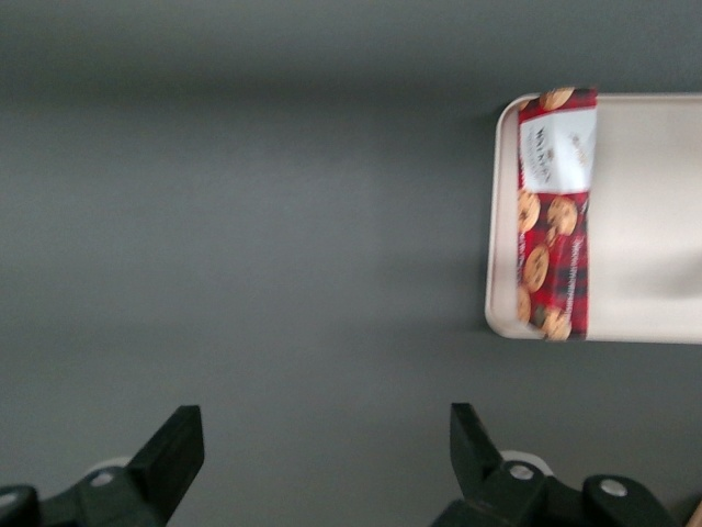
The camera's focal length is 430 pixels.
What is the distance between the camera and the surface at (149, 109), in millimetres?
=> 487
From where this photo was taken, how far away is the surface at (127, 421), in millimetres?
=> 566
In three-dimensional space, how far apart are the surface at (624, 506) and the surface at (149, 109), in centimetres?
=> 54.6
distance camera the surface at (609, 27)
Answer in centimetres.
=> 44.0
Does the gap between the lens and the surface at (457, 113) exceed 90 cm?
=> Nope.
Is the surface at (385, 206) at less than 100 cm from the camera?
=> Yep.
